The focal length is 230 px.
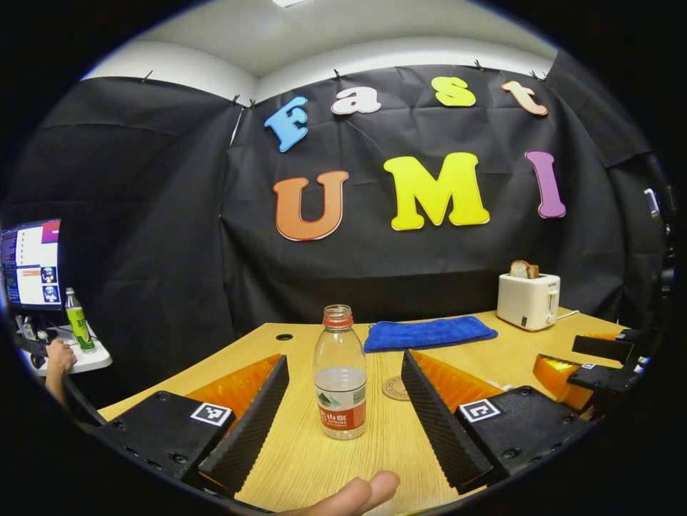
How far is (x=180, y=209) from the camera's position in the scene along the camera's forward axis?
2.245ft

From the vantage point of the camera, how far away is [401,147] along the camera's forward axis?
71.9 centimetres

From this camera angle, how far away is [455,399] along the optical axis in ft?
0.259

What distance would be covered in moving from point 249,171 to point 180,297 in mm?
652

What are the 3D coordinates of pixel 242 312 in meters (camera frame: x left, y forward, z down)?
(0.407, 0.828, 0.246)

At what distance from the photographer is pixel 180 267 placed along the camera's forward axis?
667 millimetres

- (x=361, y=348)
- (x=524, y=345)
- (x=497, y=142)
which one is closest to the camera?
(x=361, y=348)

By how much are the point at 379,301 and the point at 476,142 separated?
753mm

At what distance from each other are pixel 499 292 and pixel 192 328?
1058 millimetres

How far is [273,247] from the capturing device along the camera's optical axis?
2.635ft

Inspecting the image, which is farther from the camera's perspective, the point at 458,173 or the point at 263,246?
the point at 263,246

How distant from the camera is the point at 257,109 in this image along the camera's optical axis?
36.76 inches

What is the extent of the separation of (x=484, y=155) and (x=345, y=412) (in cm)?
89.4

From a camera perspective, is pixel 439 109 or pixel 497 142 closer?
pixel 497 142

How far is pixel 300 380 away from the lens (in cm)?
36.4

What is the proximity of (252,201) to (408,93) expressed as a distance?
0.862m

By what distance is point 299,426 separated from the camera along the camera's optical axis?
22.6cm

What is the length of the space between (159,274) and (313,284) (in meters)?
0.569

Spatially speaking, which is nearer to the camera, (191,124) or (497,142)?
(497,142)

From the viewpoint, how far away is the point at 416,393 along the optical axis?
4.14 inches

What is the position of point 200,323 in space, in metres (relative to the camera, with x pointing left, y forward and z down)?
(0.537, 0.695, 0.276)

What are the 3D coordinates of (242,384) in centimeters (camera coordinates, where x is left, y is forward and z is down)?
(5.5, 9.6, 7.7)

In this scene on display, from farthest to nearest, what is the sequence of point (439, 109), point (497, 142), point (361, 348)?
point (439, 109) > point (497, 142) > point (361, 348)
